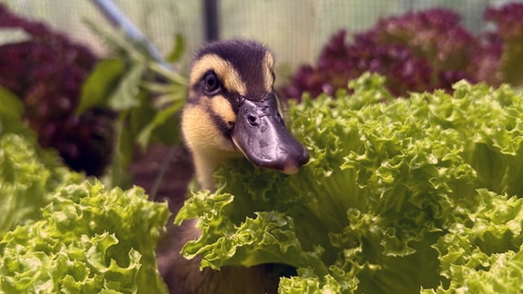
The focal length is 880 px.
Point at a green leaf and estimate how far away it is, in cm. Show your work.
Position in the image: (101, 84)
Edges: (78, 114), (119, 60)
Apparent size = sqrt((119 - 78)**2 + (114 - 60)**2) = 68 px
Actual size ~ 4.2 cm
Depth = focal length * actual size / apparent size = 880 * 4.2 / 68 = 54.4 cm
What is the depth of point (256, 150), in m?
0.309
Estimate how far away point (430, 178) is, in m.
0.315
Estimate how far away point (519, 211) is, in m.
0.301
